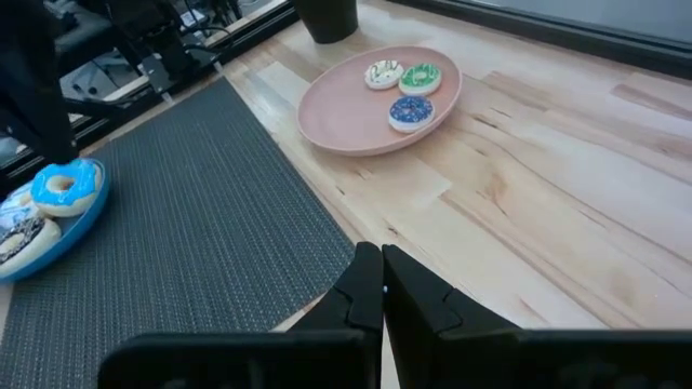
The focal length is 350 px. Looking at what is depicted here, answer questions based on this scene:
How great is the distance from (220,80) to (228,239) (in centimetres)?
37.1

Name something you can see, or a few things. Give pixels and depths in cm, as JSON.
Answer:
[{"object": "pink plate", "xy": [336, 119], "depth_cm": 43.2}]

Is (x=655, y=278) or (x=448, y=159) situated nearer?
(x=655, y=278)

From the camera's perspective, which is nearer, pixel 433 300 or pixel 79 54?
pixel 433 300

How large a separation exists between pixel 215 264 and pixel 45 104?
20.7 centimetres

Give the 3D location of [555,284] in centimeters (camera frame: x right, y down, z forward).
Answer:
(14.6, 6.0, 24.3)

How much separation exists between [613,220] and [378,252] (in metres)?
0.25

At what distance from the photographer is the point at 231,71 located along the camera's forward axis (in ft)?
2.05

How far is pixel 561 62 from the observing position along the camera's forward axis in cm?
38.5

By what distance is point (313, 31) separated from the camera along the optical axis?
0.58m

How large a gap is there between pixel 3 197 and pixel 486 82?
0.75 meters

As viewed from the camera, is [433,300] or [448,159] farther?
[448,159]

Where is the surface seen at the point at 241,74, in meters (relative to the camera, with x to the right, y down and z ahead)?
(-0.183, -0.215, 0.606)

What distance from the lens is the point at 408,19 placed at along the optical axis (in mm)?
550

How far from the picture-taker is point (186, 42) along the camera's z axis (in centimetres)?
65.5

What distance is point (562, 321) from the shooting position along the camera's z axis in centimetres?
22.8

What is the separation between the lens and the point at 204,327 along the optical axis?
30.4 centimetres

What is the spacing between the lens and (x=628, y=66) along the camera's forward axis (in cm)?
35.1
